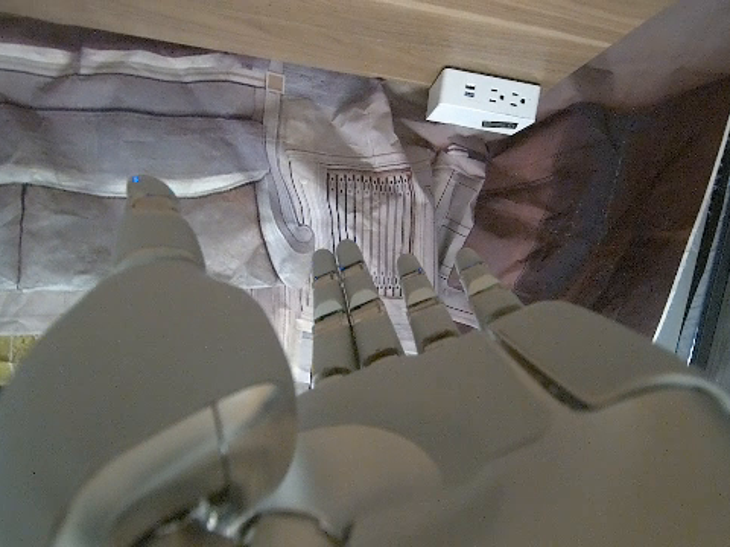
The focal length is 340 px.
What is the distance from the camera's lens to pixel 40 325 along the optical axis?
484 millimetres

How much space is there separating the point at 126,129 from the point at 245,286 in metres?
0.288

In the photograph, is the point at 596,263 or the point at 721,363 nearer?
the point at 596,263

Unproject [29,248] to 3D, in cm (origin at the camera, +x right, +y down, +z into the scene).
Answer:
(-49.7, -3.4, 49.2)

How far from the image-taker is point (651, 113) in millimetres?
532

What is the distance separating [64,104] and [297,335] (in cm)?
49.5

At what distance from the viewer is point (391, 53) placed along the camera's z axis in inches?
17.86

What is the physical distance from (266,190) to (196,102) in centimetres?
16.5

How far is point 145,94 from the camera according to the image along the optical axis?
1.728 ft

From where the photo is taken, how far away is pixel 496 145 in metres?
0.581

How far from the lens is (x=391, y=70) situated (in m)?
0.498

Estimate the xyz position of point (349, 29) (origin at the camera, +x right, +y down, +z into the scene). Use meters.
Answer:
(-0.020, -0.269, 0.415)

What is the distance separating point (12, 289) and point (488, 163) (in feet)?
2.484

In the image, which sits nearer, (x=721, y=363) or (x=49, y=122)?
(x=49, y=122)

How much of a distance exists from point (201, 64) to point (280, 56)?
0.431 ft

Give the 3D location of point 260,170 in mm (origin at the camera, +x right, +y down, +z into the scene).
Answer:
(-170, -153, 553)

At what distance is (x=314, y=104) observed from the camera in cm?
54.9

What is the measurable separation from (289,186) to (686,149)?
0.580 meters

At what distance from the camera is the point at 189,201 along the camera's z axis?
0.558m

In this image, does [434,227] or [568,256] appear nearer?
[434,227]

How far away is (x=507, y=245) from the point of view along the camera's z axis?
56.8 cm
